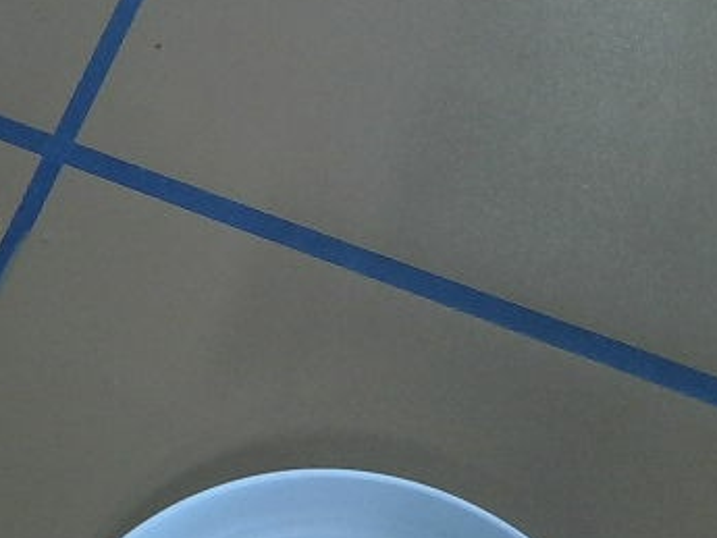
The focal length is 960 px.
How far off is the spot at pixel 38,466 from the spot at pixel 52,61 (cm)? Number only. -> 17.2
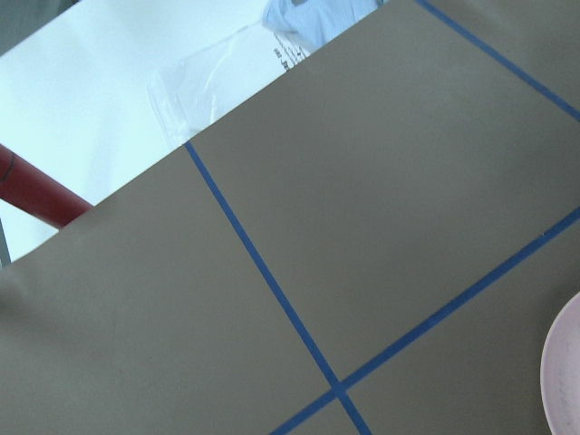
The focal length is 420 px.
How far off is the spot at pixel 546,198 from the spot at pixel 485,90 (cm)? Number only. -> 15.9
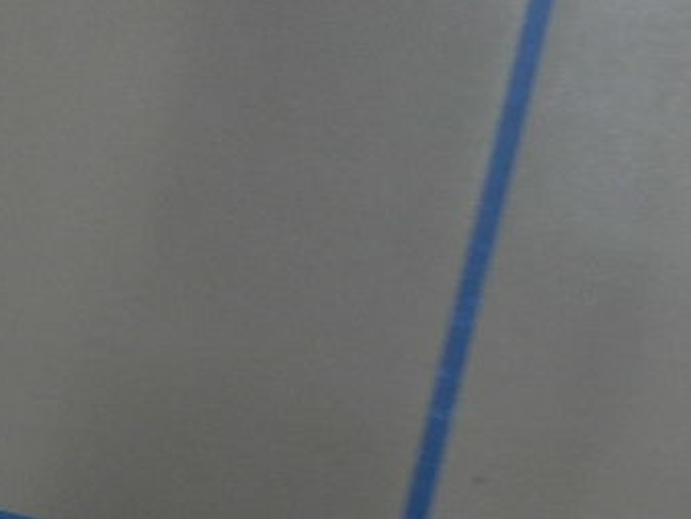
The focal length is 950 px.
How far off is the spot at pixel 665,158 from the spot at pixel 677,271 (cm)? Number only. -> 4.5
